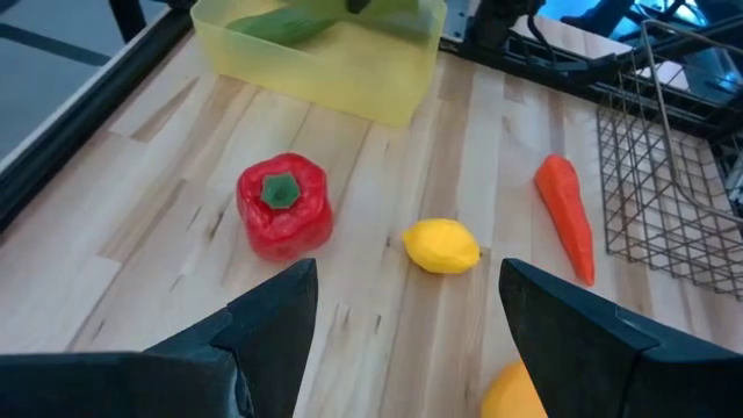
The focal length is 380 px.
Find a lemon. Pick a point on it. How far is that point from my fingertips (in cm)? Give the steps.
Where the fingertips would meet: pixel (410, 278), depth ≈ 11.0 cm
Lemon: pixel (441, 246), depth ≈ 32.2 cm
Forward = object depth - fingertip depth = 32.2 - 11.0 = 21.2 cm
Right of the fingertips ≈ 4.7 cm
Down from the fingertips ≈ 1.0 cm
Total distance = √(forward² + right² + down²) = √(21.2² + 4.7² + 1.0²) = 21.7 cm
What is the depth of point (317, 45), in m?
0.49
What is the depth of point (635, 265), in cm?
40.5
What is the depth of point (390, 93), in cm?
40.2
